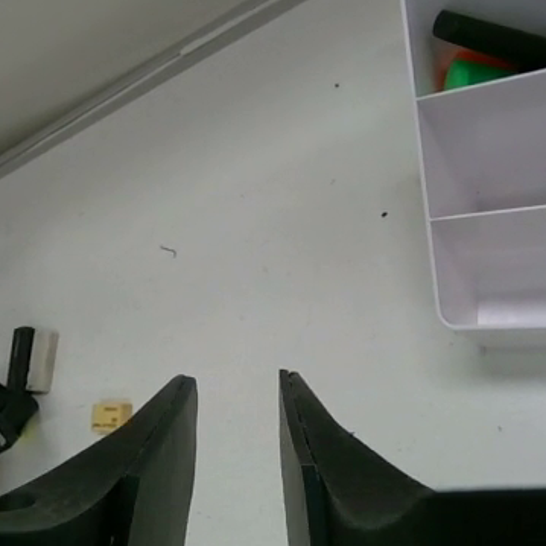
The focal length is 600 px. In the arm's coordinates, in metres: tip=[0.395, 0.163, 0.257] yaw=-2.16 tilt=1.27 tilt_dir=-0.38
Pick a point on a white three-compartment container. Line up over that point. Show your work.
White three-compartment container: pixel (545, 168)
Where the gripper would land: (482, 453)
Offset right in the image ≈ 0.061 m
Offset up in the image ≈ 0.139 m
Image right, in the arm's axes = (cos(yaw), sin(yaw)) = (cos(-2.16), sin(-2.16)) = (-0.556, -0.831)
Image up, in the arm's axes = (-sin(yaw), cos(yaw)) = (0.831, -0.556)
Move = offset right · image right + offset up · image up = 0.061 · (-0.556, -0.831) + 0.139 · (0.831, -0.556) = (0.082, -0.128) m
Target = tip + move = (0.395, 0.163) + (0.082, -0.128) = (0.477, 0.035) m
Length of the move = √(0.082² + (-0.128)²) = 0.152 m
Lined up before moving (within 0.02 m)? 0.152 ≥ 0.02, so no
